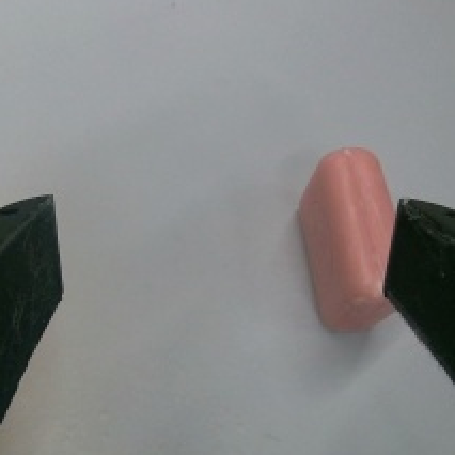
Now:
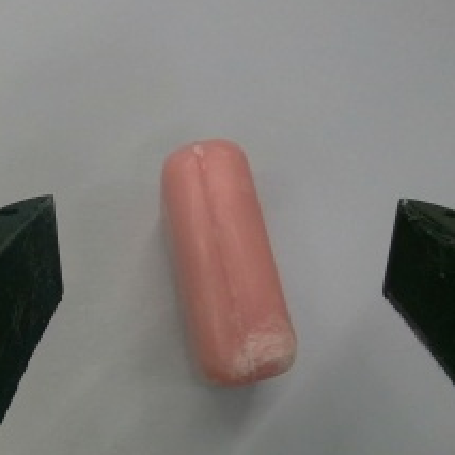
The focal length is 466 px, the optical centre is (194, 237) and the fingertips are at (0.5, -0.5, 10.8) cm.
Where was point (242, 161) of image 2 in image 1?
[376, 163]
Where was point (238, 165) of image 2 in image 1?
[374, 165]
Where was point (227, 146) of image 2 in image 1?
[366, 152]
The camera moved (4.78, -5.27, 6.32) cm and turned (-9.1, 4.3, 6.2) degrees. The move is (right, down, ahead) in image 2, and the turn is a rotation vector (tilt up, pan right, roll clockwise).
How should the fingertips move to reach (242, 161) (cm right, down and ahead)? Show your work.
Same point in image 1: (376, 163)
Lens distortion: small
With the camera's turn undone = (376, 163) rotated by (9.1, -4.3, -6.2) degrees = (330, 70)
Shift in y = 70 - 161 = -91 px
Pixels from centre = 70 - 237 = -167 px
Depth = (focal length * move down - pixels from centre * move ahead) / shift = (466 * (-5.27) - (-167) * 6.32) / (-91) = (-2455.82 - (-1055.44)) / (-91) = -1400.38 / (-91) = 15.4 cm
Right of the camera = (x - centre x) * depth / focal length = (242 - 194) * 15.4 / 466 = 1.6 cm
Down from the camera = (y - centre y) * depth / focal length = (161 - 237) * 15.4 / 466 = -2.5 cm
Offset = (right, down, depth) - fingertips = (1.6, -2.5, 15.4) - (0.5, -0.5, 10.8) = (1.1, -2.0, 4.6) cm
If I closed now, would that point be between the fingertips? no
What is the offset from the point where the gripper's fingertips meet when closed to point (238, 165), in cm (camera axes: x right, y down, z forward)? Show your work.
Same point in image 1: (374, 165)
Lens distortion: small
With the camera's turn undone = (374, 165) rotated by (9.1, -4.3, -6.2) degrees = (328, 72)
Shift in y = 72 - 165 = -93 px
Pixels from centre = 72 - 237 = -165 px
Depth = (focal length * move down - pixels from centre * move ahead) / shift = (466 * (-5.27) - (-165) * 6.32) / (-93) = (-2455.82 - (-1042.8)) / (-93) = -1413.02 / (-93) = 15.2 cm
Right of the camera = (x - centre x) * depth / focal length = (238 - 194) * 15.2 / 466 = 1.4 cm
Down from the camera = (y - centre y) * depth / focal length = (165 - 237) * 15.2 / 466 = -2.3 cm
Offset = (right, down, depth) - fingertips = (1.4, -2.3, 15.2) - (0.5, -0.5, 10.8) = (0.9, -1.8, 4.4) cm
If I closed now, would that point be between the fingertips? no
